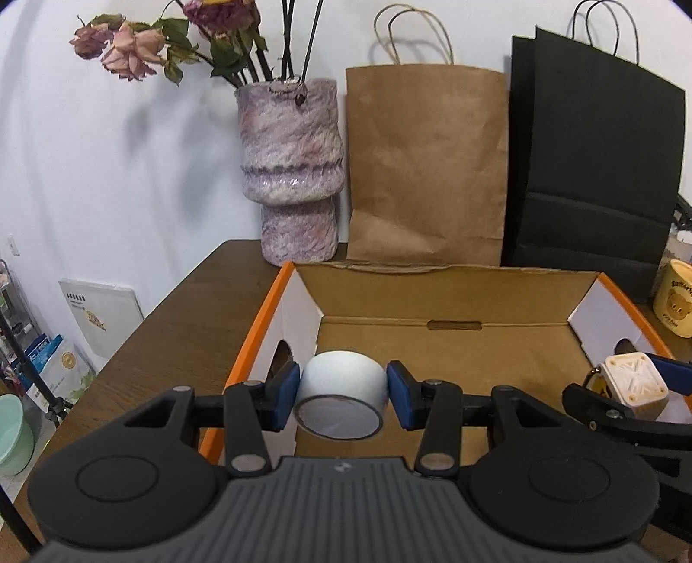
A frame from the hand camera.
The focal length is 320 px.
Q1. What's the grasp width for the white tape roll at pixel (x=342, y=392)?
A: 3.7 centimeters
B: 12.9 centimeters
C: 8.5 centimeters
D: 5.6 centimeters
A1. A

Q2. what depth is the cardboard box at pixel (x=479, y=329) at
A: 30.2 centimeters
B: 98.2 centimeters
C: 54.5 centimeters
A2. A

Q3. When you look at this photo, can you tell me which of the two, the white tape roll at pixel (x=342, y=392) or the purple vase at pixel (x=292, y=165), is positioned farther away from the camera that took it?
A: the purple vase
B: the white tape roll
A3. A

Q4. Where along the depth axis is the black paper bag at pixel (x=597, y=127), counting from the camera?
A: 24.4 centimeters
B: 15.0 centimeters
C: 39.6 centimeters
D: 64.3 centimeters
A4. A

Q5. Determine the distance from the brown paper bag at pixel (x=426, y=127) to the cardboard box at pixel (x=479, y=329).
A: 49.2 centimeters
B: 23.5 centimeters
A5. B

